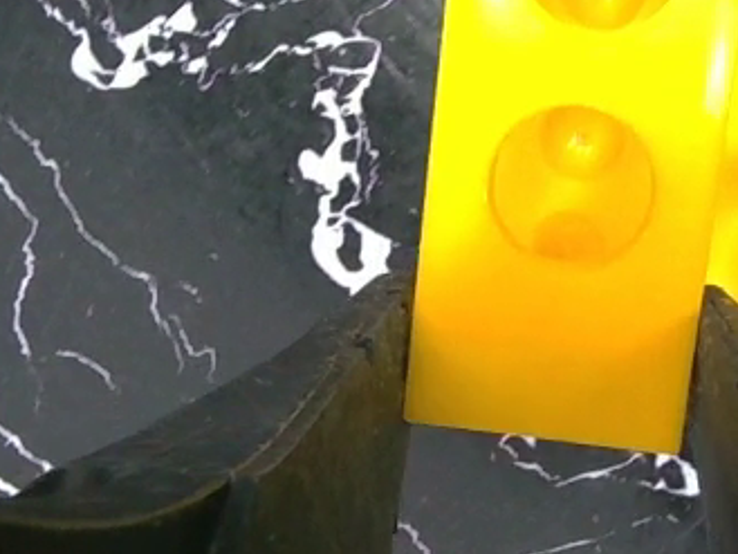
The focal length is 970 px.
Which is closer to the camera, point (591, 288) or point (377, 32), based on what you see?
point (591, 288)

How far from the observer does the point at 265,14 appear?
0.724 ft

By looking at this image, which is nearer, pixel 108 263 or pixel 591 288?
pixel 591 288

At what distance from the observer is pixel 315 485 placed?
9.2 cm

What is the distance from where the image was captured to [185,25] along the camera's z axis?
22.6 centimetres

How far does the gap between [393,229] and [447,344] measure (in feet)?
0.30

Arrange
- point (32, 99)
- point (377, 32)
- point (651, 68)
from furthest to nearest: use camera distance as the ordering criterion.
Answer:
point (32, 99) → point (377, 32) → point (651, 68)

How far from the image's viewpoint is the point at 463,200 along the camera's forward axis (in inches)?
5.07

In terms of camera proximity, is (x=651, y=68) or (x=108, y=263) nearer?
(x=651, y=68)

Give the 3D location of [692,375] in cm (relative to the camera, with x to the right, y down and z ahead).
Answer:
(4.4, 1.4, 12.9)

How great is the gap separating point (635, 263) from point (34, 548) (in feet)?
0.30

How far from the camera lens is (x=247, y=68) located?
224 mm

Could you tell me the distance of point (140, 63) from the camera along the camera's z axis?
23.0 centimetres

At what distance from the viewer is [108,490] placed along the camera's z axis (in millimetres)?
77

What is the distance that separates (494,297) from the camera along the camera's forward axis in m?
0.13

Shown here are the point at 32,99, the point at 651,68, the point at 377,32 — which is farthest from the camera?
the point at 32,99

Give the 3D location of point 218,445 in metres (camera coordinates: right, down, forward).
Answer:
(-0.012, 0.014, 0.088)

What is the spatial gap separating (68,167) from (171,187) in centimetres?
2.5

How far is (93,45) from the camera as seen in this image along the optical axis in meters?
0.23

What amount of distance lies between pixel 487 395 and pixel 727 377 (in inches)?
1.43

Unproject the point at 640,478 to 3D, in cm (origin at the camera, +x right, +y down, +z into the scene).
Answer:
(6.4, 4.7, 22.4)

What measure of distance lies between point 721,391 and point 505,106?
1.78 inches

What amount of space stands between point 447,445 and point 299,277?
52 millimetres
